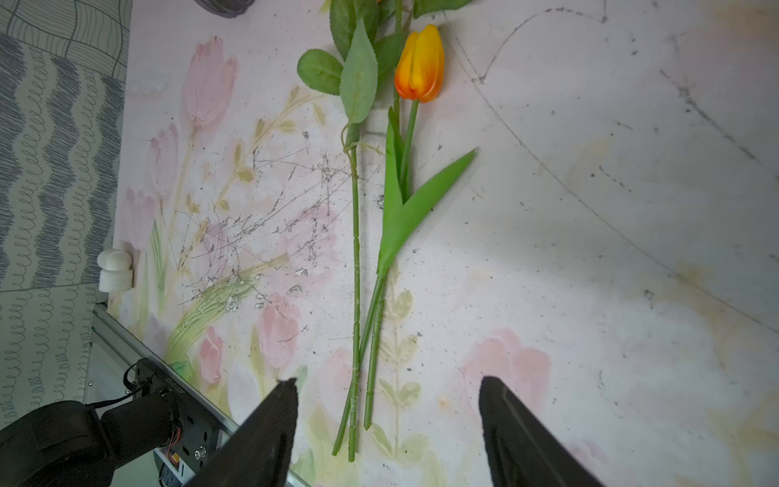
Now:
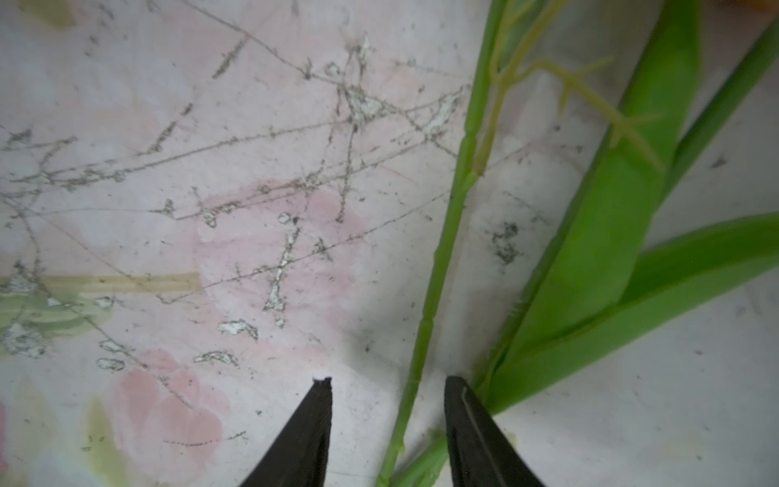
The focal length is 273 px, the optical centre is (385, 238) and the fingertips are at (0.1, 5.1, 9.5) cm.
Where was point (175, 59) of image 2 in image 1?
[277, 178]
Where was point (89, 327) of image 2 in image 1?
[252, 290]
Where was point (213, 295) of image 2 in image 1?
[292, 260]
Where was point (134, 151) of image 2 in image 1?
[267, 213]
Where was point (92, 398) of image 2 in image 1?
[252, 326]
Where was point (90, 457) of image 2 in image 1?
[250, 360]
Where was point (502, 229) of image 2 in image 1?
[379, 198]
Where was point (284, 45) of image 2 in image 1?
[306, 163]
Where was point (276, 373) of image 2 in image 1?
[315, 289]
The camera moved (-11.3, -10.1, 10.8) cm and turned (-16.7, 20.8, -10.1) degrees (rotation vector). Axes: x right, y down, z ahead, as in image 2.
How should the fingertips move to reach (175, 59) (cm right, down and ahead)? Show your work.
Match in image 1: (277, 178)
Lens distortion: small, but non-square pixels can throw off triangulation
Depth ~ 9.6 cm
Right of the camera ~ -7.4 cm
Down from the camera ~ -5.9 cm
From the fingertips = (right, down, depth) - fingertips = (-7.4, -5.9, 9.6) - (0.1, 5.1, 9.5) = (-7.5, -11.0, 0.1) cm
If I closed now, would that point be between the fingertips? no
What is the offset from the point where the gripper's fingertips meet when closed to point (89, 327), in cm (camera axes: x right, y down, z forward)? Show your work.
Match in image 1: (252, 290)
Lens distortion: small
Without the rotation = (252, 290) rotated by (16.7, -20.8, 10.1) degrees = (93, 170)
Shift in y = 170 - 327 = -157 px
Pixels from centre = 170 - 238 = -68 px
Depth = (focal length * move down - pixels from centre * move ahead) / shift = (273 * (-10.1) - (-68) * 10.8) / (-157) = (-2757.3 - (-734.4)) / (-157) = -2022.9 / (-157) = 12.9 cm
Right of the camera ~ -14.0 cm
Down from the camera ~ 4.0 cm
From the fingertips = (right, down, depth) - fingertips = (-14.0, 4.0, 12.9) - (0.1, 5.1, 9.5) = (-14.1, -1.1, 3.4) cm
If I closed now, would that point be between the fingertips? no
